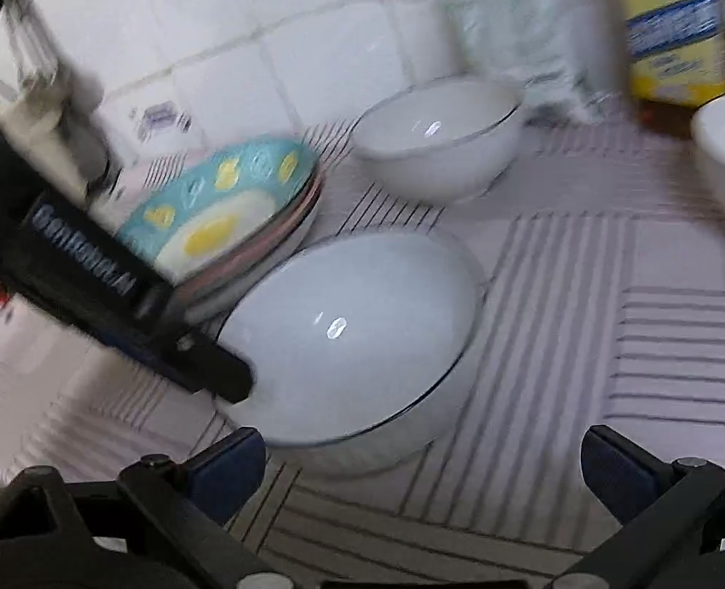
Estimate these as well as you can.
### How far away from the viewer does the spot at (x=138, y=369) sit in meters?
The camera is 0.332m from the spot at (x=138, y=369).

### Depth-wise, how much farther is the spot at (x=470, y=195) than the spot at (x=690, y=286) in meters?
Approximately 0.113m.

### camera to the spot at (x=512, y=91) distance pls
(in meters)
The depth is 0.322m.

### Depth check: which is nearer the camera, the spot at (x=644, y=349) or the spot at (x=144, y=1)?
The spot at (x=644, y=349) is the nearer one.

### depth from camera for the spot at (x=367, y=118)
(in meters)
It's about 0.362m away.

